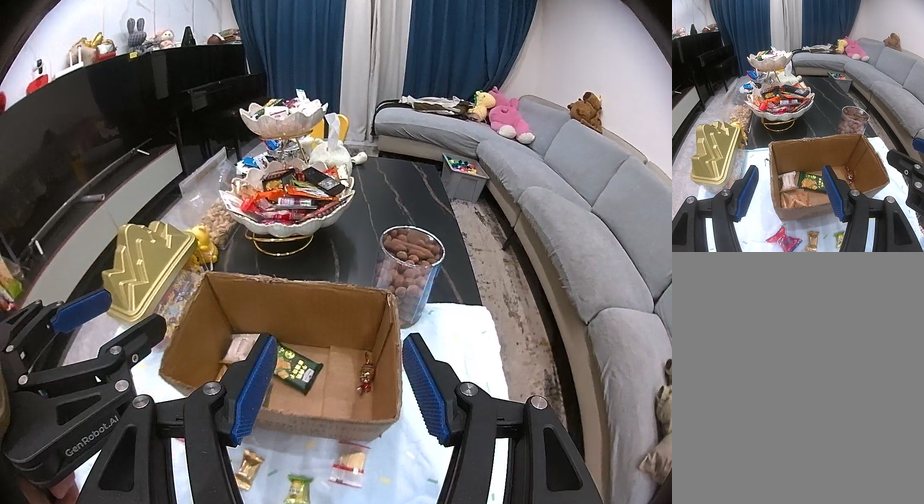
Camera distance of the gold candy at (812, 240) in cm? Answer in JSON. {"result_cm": 21.6}
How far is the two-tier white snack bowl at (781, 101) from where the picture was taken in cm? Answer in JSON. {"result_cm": 46.8}
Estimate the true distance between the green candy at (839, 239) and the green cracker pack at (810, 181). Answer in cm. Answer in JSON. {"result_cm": 18.8}
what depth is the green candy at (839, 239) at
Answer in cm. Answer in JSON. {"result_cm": 21.2}
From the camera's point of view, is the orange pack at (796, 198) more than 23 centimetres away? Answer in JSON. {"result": true}
